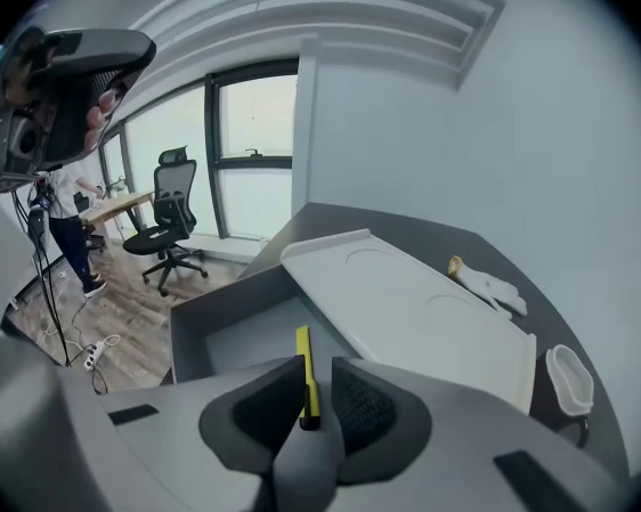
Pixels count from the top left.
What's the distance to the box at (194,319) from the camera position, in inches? By my estimate, the box at (194,319) is 5.9in from the camera.
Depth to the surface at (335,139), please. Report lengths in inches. The camera is separated from the surface at (335,139) by 44.1in.
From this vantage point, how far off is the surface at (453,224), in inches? By my estimate, the surface at (453,224) is 35.1in from the camera.
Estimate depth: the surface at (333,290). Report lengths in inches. The distance from the camera to the surface at (333,290) is 6.1in.
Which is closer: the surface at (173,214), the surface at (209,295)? Of the two, the surface at (173,214) and the surface at (209,295), the one nearest the camera is the surface at (209,295).
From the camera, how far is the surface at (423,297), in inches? The image puts the surface at (423,297) at a depth of 5.9in.
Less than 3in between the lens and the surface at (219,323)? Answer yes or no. no
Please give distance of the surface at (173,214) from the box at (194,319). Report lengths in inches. The real-world distance between the surface at (173,214) and the box at (194,319) is approximately 70.6in.
